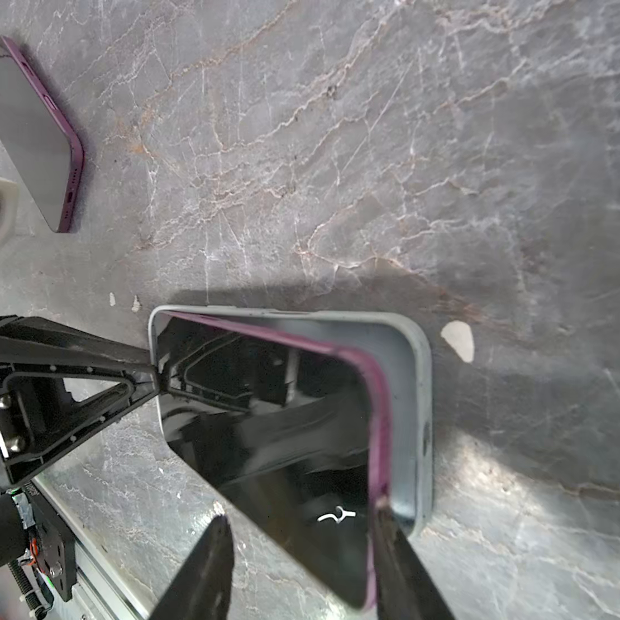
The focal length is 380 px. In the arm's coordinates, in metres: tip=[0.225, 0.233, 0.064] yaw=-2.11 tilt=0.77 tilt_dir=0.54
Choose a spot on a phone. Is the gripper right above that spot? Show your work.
Phone: at (37, 136)
Spot straight below the gripper: (365, 479)
Offset right in the picture ≈ -0.274 m
Offset up in the picture ≈ 0.151 m
Picture right, in the arm's axes = (cos(yaw), sin(yaw)) = (cos(-2.11), sin(-2.11)) = (-0.513, -0.858)
Picture up, in the arm's axes = (-sin(yaw), cos(yaw)) = (0.858, -0.513)
Move = offset right × picture right + offset up × picture up = -0.274 × (-0.513, -0.858) + 0.151 × (0.858, -0.513) = (0.270, 0.158) m
Target = tip + move = (0.225, 0.233) + (0.270, 0.158) = (0.495, 0.391) m
Length of the move = √(0.270² + 0.158²) = 0.313 m
Lined up (within 0.02 m)? 0.313 ≥ 0.02, so no
